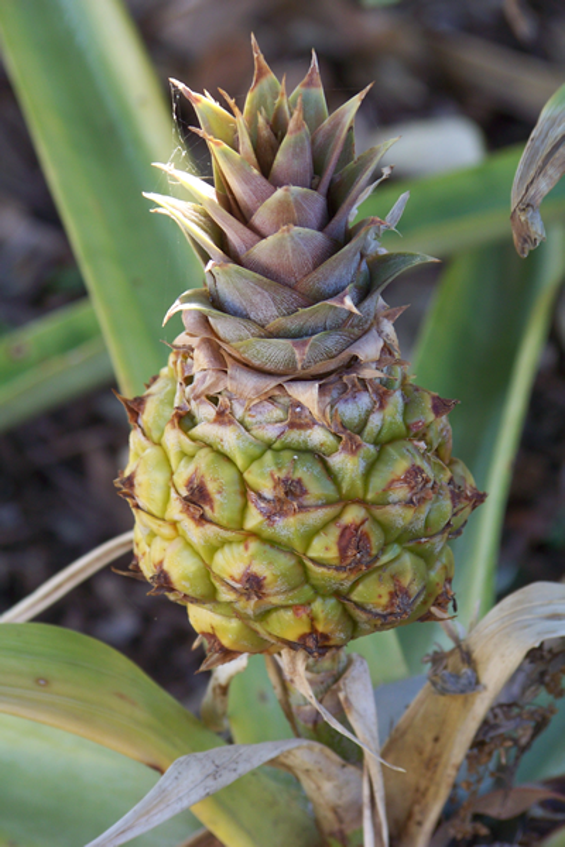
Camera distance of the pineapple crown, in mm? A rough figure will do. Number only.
307
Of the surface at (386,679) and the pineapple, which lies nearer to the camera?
pineapple
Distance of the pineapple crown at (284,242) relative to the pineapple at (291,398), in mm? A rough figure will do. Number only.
46
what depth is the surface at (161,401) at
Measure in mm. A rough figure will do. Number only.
337
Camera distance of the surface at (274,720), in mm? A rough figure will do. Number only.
430
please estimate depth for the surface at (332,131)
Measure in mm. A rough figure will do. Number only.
321
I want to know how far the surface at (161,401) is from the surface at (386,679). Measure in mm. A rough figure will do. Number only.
172
